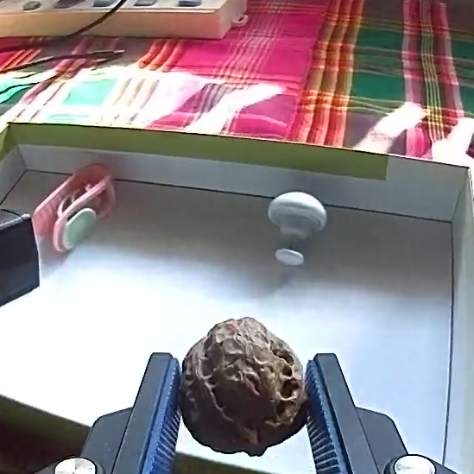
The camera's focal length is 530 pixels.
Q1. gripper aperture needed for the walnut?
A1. ~2.6 centimetres

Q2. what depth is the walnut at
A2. ~10.5 centimetres

